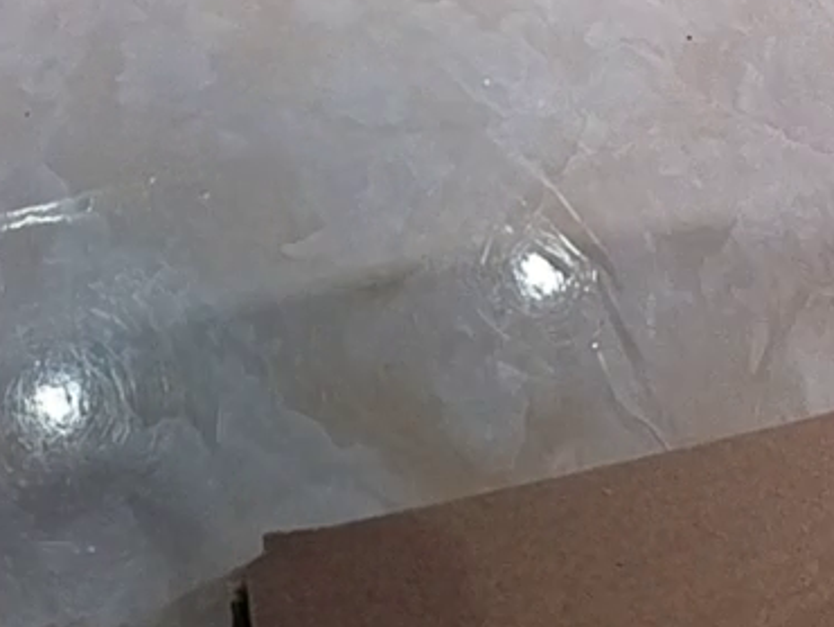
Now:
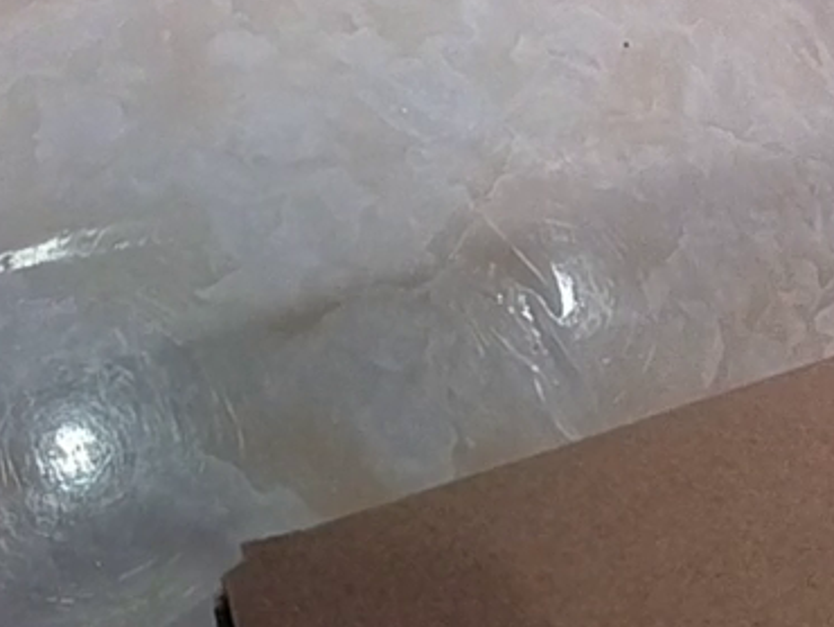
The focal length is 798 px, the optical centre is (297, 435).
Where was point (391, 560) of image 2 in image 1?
moved
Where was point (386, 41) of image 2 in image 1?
[467, 14]
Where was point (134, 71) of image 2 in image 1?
[220, 21]
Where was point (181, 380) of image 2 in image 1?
[266, 333]
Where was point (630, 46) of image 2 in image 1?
[692, 39]
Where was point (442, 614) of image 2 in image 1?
moved
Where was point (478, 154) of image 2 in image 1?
[553, 132]
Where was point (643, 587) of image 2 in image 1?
moved
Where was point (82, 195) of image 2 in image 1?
[167, 141]
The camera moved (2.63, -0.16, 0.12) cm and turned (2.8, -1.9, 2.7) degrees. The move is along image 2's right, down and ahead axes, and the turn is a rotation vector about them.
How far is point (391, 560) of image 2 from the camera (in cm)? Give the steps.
In image 1: it moved, so can't triangulate
Estimated depth ≈ 9.5 cm
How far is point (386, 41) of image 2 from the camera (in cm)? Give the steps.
In image 1: (467, 14)
Lens distortion: too large to triangulate
Estimated depth ≈ 21.7 cm
